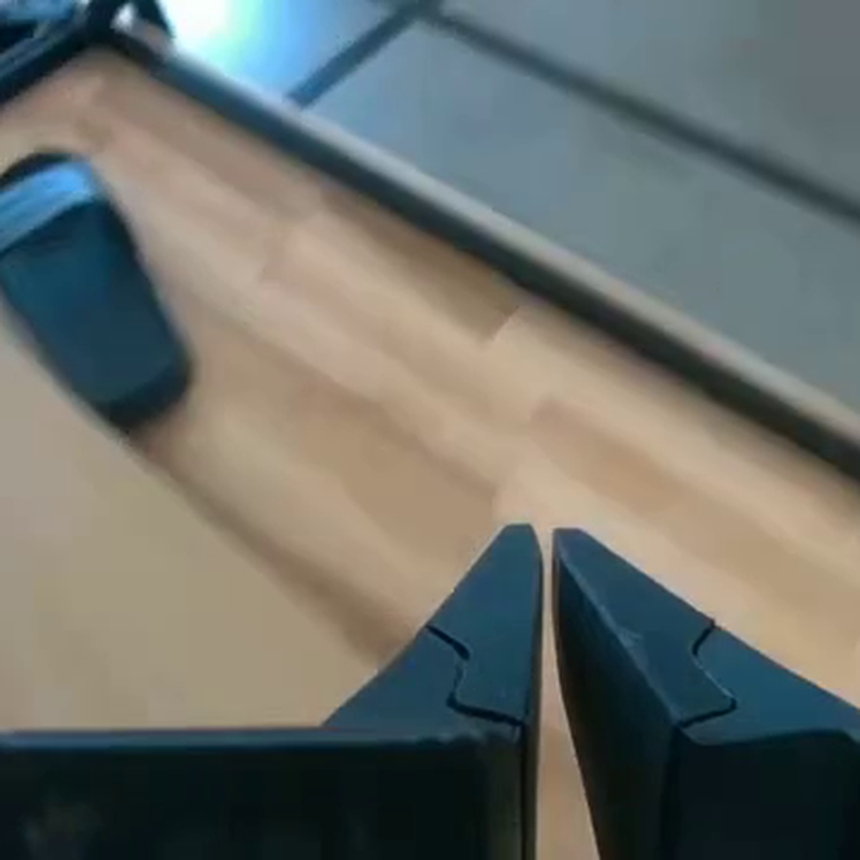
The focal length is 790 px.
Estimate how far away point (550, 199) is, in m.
1.831
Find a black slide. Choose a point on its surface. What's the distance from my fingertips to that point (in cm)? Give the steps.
Where the fingertips would meet: pixel (566, 564), depth ≈ 10.9 cm
Black slide: pixel (53, 237), depth ≈ 49.7 cm
Forward = object depth - fingertip depth = 49.7 - 10.9 = 38.8 cm
Right of the fingertips ≈ -29.0 cm
Down from the fingertips ≈ -14.2 cm
Distance = √(forward² + right² + down²) = √(38.8² + (-29.0)² + (-14.2)²) = 50.5 cm
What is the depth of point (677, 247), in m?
1.754
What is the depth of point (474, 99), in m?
2.007
